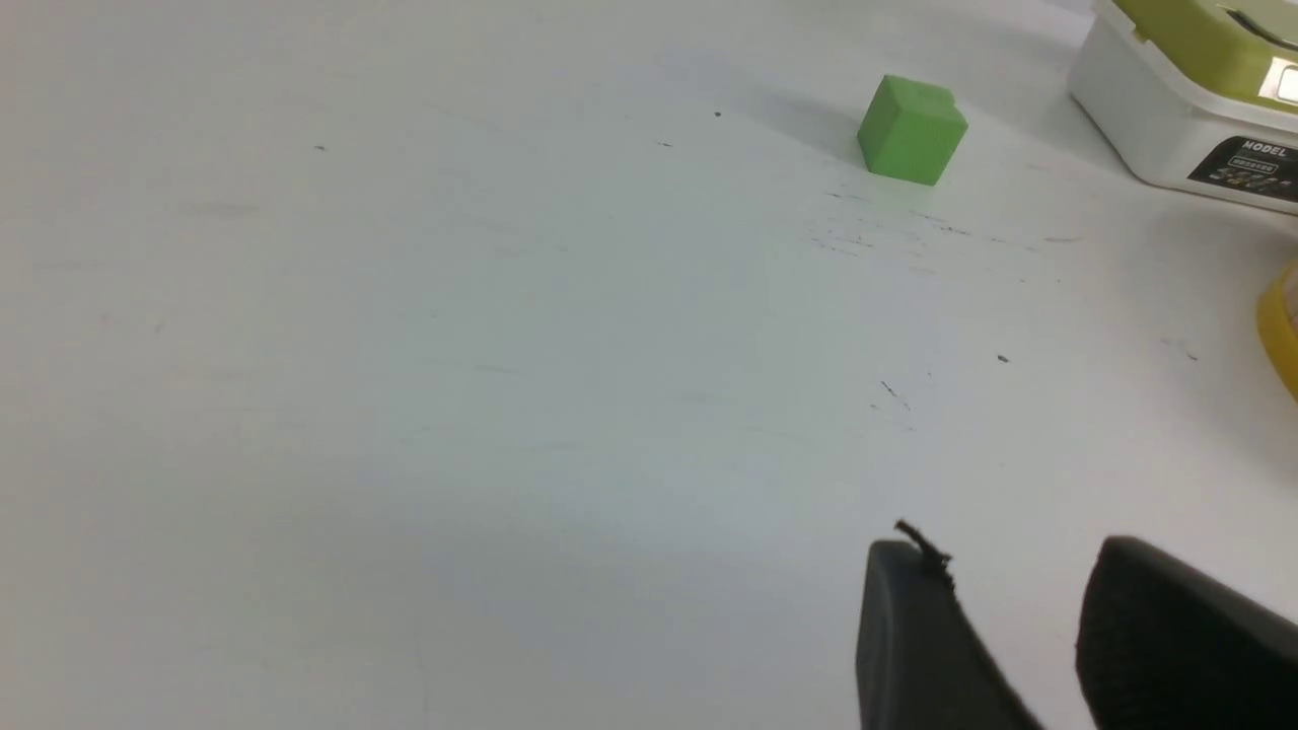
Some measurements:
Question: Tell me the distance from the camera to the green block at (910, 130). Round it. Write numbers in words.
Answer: Forty-one centimetres.

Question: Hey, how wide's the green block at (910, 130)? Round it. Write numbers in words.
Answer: Four centimetres.

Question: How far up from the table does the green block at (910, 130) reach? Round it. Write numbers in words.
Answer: Four centimetres.

